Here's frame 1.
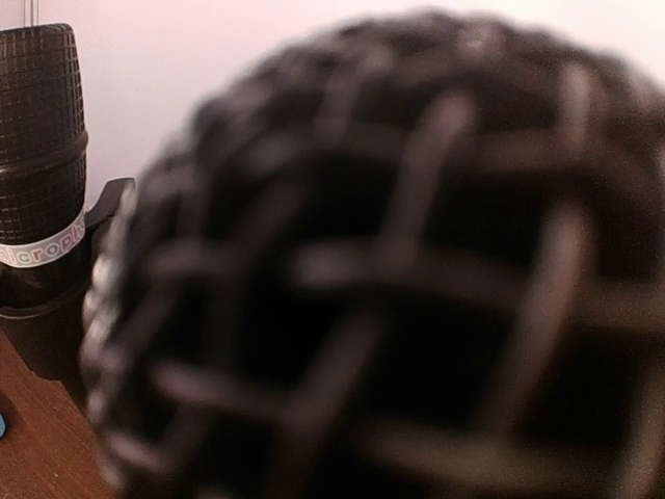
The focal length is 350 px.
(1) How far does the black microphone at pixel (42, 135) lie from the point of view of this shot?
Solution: 6.8cm.
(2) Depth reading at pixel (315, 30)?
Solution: 34.2cm.
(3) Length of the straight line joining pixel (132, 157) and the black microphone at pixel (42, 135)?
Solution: 55.9cm.
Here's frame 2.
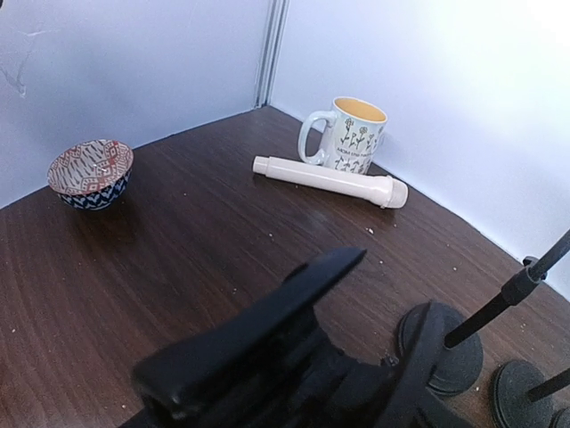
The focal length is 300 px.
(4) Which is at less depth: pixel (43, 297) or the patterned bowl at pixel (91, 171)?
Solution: Pixel (43, 297).
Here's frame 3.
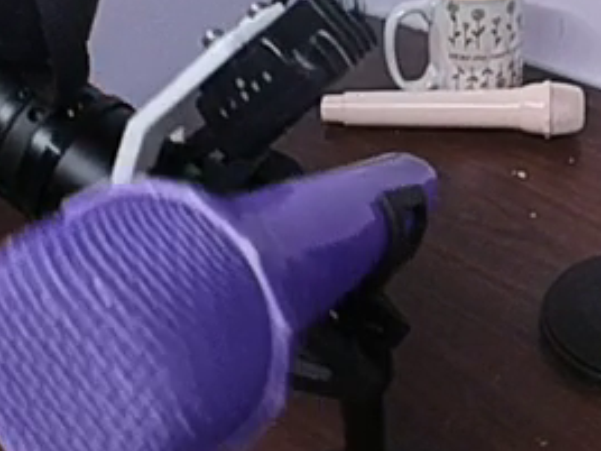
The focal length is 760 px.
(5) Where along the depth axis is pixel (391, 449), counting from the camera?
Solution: 39.4cm.
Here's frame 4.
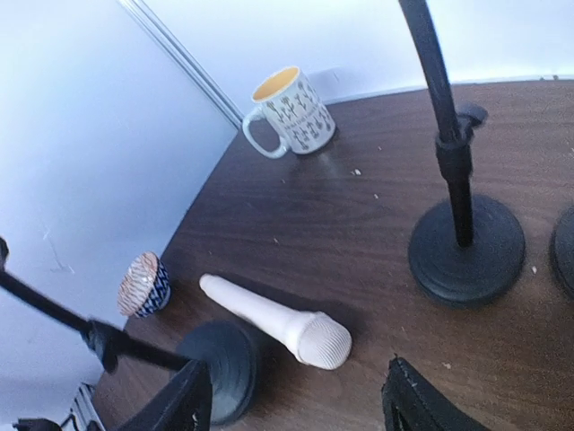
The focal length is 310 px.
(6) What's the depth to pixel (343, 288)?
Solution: 30.9cm.
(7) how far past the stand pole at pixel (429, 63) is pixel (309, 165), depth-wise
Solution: 34.4cm.
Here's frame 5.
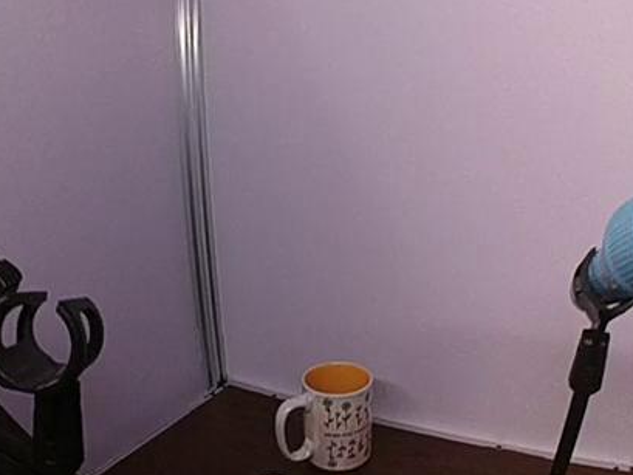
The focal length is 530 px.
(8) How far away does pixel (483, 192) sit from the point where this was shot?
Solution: 62.4cm.
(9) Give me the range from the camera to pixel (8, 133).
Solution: 53.3cm.
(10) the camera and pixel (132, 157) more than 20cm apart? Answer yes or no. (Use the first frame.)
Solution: Yes.
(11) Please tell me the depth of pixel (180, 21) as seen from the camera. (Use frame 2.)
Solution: 42.7cm.
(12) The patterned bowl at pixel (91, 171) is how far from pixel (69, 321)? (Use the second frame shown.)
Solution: 21.9cm.
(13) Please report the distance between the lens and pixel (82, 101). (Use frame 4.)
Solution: 47.0cm.
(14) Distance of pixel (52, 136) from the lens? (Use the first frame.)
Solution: 7.1cm.
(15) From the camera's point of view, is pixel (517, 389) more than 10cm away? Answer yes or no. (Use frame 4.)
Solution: Yes.
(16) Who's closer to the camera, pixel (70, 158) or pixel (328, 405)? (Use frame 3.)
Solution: Pixel (70, 158).
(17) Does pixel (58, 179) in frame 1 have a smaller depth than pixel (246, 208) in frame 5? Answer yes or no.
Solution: Yes.
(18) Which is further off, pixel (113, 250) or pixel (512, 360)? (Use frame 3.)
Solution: Pixel (512, 360).
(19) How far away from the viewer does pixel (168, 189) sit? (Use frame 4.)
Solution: 63.4cm.
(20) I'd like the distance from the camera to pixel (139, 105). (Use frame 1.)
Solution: 47.3cm.
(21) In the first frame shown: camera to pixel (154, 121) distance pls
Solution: 47.8cm.
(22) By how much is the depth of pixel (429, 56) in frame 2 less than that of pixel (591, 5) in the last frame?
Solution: 7.7cm.
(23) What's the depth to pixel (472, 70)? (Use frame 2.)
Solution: 39.3cm.
